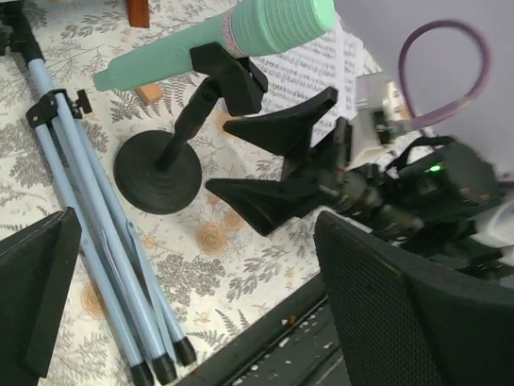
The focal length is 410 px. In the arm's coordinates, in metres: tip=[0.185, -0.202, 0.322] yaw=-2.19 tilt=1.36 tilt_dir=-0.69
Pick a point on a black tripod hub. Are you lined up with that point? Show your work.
Black tripod hub: at (157, 163)
Going straight down, the gripper lands at: (93, 313)
Offset right in the image ≈ 0.053 m
Offset up in the image ≈ 0.170 m
Image right, in the arm's axes = (cos(yaw), sin(yaw)) = (cos(-2.19), sin(-2.19)) = (-0.580, -0.814)
Image up, in the arm's axes = (-sin(yaw), cos(yaw)) = (0.814, -0.580)
Move = offset right * image right + offset up * image up = 0.053 * (-0.580, -0.814) + 0.170 * (0.814, -0.580) = (0.108, -0.142) m
New position = tip + move = (0.185, -0.202) + (0.108, -0.142) = (0.293, -0.344) m
Length of the move = sqrt(0.108^2 + (-0.142)^2) = 0.178 m
Lined up (within 0.02 m)? 0.178 >= 0.02, so no
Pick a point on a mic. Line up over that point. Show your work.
Mic: at (285, 15)
Going straight down, the gripper lands at: (93, 313)
Offset right in the image ≈ 0.067 m
Offset up in the image ≈ 0.149 m
Image right, in the arm's axes = (cos(yaw), sin(yaw)) = (cos(-2.19), sin(-2.19)) = (-0.580, -0.814)
Image up, in the arm's axes = (-sin(yaw), cos(yaw)) = (0.814, -0.580)
Move = offset right * image right + offset up * image up = 0.067 * (-0.580, -0.814) + 0.149 * (0.814, -0.580) = (0.082, -0.141) m
New position = tip + move = (0.185, -0.202) + (0.082, -0.141) = (0.267, -0.343) m
Length of the move = sqrt(0.082^2 + (-0.141)^2) = 0.163 m
Lined up to begin with (within 0.02 m)? 0.163 >= 0.02, so no
